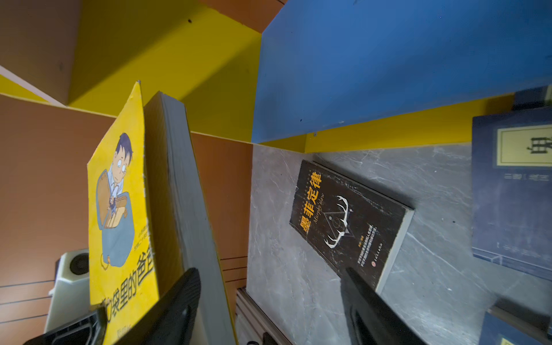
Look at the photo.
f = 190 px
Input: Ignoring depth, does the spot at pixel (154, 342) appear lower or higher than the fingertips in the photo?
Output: In the photo, the spot at pixel (154, 342) appears lower than the fingertips.
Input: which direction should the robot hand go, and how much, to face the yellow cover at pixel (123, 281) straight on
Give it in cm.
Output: 10.5 centimetres left and 4.5 centimetres down in the gripper's own frame.
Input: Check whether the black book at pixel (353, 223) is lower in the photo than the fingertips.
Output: No.
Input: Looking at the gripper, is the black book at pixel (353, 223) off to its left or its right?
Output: Confirmed: right.
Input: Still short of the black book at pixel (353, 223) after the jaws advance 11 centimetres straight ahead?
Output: yes
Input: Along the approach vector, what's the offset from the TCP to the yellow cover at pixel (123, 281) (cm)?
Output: Around 3.1 centimetres to go.
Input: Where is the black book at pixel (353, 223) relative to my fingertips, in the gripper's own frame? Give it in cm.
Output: The fingertips will meet the black book at pixel (353, 223) after a gripper-frame move of 13.6 centimetres right, 12.4 centimetres down and 17.2 centimetres forward.
